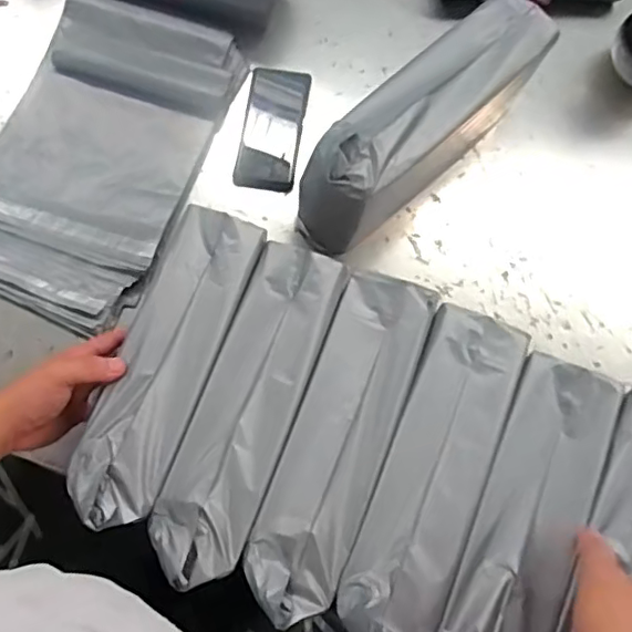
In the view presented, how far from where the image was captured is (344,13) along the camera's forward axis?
35.53 inches

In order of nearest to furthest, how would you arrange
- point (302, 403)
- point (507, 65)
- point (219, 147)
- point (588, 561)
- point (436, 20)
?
point (588, 561) < point (302, 403) < point (507, 65) < point (219, 147) < point (436, 20)

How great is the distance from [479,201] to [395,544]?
458mm

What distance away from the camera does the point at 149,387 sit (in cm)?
56.1

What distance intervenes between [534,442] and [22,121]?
2.329 feet

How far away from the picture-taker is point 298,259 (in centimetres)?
62.3

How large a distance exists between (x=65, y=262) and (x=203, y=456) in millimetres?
327

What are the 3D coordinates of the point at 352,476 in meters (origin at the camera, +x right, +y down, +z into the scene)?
(0.030, 0.142, 0.563)

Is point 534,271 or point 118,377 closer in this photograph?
point 118,377

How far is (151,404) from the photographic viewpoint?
0.555m

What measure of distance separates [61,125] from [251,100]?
0.250m

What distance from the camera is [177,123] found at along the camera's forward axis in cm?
80.3

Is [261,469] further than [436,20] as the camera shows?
No

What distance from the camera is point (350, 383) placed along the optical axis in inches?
23.57

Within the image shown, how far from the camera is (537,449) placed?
0.596 metres

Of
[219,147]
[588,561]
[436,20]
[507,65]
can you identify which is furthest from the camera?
[436,20]

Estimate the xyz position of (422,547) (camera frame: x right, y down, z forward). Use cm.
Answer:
(8.7, 19.6, 54.7)

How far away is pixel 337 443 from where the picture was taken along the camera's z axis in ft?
1.888

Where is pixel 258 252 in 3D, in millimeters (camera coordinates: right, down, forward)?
(-59, -62, 626)

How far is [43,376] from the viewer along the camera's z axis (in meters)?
0.548

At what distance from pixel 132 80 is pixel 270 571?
633 mm

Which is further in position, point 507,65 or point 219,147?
point 219,147

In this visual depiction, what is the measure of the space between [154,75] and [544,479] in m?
0.660
